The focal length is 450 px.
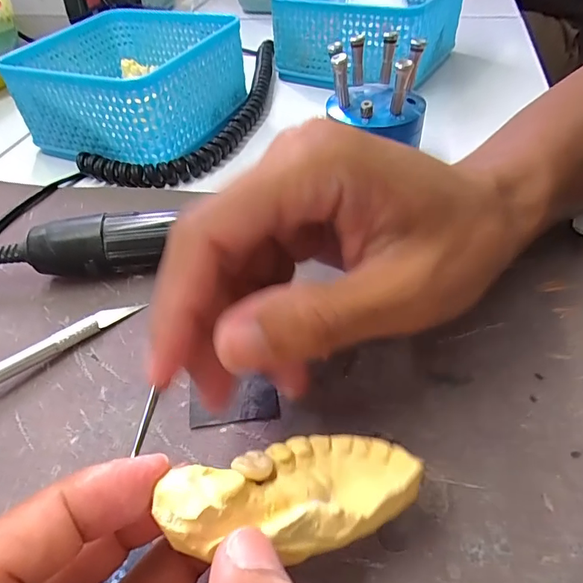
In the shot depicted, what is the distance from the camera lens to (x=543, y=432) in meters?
0.16

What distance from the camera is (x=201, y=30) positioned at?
351 millimetres

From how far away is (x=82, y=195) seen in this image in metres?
0.28

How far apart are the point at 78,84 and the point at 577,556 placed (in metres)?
0.32

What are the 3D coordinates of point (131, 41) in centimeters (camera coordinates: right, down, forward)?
(-13.7, -21.4, 38.1)

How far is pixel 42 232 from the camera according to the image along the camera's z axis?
0.687 ft

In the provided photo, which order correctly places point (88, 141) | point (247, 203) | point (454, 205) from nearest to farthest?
point (247, 203)
point (454, 205)
point (88, 141)

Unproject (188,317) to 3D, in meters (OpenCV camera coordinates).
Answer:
(-0.028, 0.007, 0.123)

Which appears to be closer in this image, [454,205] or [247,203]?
[247,203]

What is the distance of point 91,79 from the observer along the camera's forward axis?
263mm

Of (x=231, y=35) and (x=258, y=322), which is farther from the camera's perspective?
(x=231, y=35)

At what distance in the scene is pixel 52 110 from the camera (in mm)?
297

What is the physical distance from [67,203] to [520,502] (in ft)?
0.91

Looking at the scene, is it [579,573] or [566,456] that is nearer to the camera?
[579,573]

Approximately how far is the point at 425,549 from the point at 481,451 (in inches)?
1.54

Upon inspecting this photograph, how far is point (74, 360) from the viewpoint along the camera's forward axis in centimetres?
19.2

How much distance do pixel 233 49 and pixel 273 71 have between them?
0.08m

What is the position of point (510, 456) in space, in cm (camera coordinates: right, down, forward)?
(7.3, 5.5, 15.7)

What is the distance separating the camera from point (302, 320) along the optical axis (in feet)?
0.40

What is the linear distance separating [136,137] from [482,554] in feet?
0.90

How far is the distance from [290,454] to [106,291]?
0.14 meters

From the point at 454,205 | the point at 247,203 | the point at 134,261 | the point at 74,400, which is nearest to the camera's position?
the point at 247,203

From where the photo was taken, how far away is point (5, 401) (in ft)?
0.59
